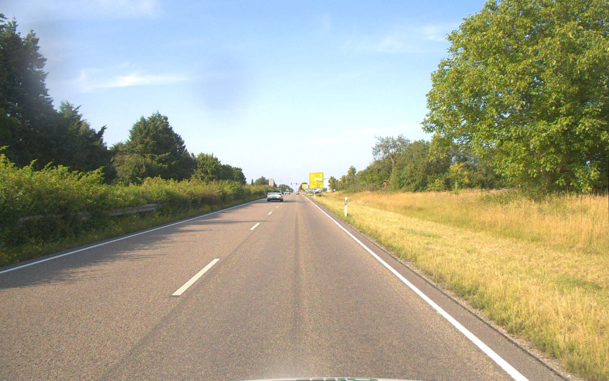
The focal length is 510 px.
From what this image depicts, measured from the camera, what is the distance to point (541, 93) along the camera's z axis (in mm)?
24956

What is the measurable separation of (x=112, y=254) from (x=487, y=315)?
29.0ft

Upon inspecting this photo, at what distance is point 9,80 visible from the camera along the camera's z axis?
152ft

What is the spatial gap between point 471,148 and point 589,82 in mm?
7024

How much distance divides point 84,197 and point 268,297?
34.7 ft

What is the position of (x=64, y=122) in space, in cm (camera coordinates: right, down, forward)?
(-2713, -690, 5667)

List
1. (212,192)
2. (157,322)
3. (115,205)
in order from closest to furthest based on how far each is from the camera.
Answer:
(157,322)
(115,205)
(212,192)

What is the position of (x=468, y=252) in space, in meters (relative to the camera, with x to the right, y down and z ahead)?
(4.15, 1.62, 13.41)

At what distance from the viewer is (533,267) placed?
1087cm

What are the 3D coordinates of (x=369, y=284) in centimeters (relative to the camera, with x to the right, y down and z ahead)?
(98, 151, 843)

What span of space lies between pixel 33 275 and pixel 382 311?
21.1 feet

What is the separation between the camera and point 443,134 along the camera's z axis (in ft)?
89.1

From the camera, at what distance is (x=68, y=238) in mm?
14810

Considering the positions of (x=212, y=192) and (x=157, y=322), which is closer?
(x=157, y=322)

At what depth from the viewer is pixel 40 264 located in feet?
34.6

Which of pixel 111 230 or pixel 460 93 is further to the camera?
pixel 460 93

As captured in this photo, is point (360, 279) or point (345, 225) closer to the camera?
point (360, 279)

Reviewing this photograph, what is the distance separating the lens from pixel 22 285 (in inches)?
326

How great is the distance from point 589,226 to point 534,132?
8.10 m

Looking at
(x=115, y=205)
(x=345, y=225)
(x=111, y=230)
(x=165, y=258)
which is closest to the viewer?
(x=165, y=258)

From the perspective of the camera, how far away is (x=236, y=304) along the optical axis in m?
6.91

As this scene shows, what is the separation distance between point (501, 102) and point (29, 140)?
4482 centimetres

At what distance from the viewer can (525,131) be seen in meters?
22.1
